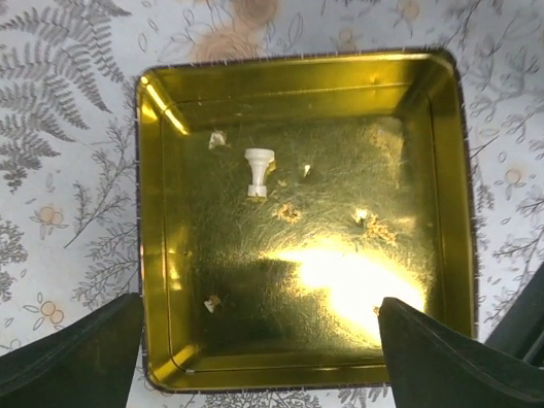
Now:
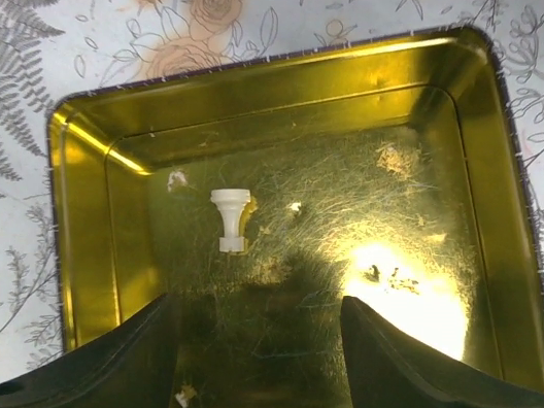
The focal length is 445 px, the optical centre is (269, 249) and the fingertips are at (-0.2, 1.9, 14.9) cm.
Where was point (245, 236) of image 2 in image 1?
[267, 186]
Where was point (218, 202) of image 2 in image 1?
[250, 158]
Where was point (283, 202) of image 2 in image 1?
[297, 163]
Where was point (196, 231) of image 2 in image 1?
[229, 180]
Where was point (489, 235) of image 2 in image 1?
[444, 199]
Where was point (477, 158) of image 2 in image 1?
[442, 144]
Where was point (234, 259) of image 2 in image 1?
[257, 202]
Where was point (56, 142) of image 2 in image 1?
[138, 102]
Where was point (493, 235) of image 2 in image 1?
[446, 199]
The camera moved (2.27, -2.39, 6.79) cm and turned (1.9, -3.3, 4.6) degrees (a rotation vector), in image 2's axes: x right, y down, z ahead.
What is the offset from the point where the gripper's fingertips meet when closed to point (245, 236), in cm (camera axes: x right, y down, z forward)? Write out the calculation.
Match in image 1: (267, 186)
Lens distortion: small
Corrected for the turn = (267, 186) rotated by (-1.9, 3.3, -4.6) degrees = (288, 200)
Parallax in x = 288 − 245 = 43 px
Pixels from centre = 288 − 269 = 19 px
Depth = (focal length × move right − pixels from centre × move ahead) ÷ parallax = (445 × 2.27 − 19 × 6.79) ÷ 43 = (1010.15 − 129.01) ÷ 43 = 881.14 ÷ 43 = 20.5 cm
Right of the camera = (x − centre x) × depth ÷ focal length = (245 − 269) × 20.5 ÷ 445 = -1.1 cm
Down from the camera = (y − centre y) × depth ÷ focal length = (236 − 249) × 20.5 ÷ 445 = -0.6 cm
From the fingertips = (right, down, depth) − fingertips = (-1.1, -0.6, 20.5) − (-0.2, 1.9, 14.9) = (-0.9, -2.5, 5.6) cm
If I closed now, would that point be between the fingertips? no
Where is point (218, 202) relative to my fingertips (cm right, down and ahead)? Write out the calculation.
Match in image 1: (250, 158)
Lens distortion: small
Corrected for the turn = (250, 158) rotated by (-1.9, 3.3, -4.6) degrees = (269, 174)
Parallax in x = 269 − 218 = 51 px
Pixels from centre = 269 − 269 = 0 px
Depth = (focal length × move right − pixels from centre × move ahead) ÷ parallax = (445 × 2.27 − 0 × 6.79) ÷ 51 = (1010.15 − 0) ÷ 51 = 1010.15 ÷ 51 = 19.8 cm
Right of the camera = (x − centre x) × depth ÷ focal length = (218 − 269) × 19.8 ÷ 445 = -2.3 cm
Down from the camera = (y − centre y) × depth ÷ focal length = (202 − 249) × 19.8 ÷ 445 = -2.1 cm
From the fingertips = (right, down, depth) − fingertips = (-2.3, -2.1, 19.8) − (-0.2, 1.9, 14.9) = (-2.1, -4.0, 4.9) cm
If I closed now, would that point be between the fingertips? no
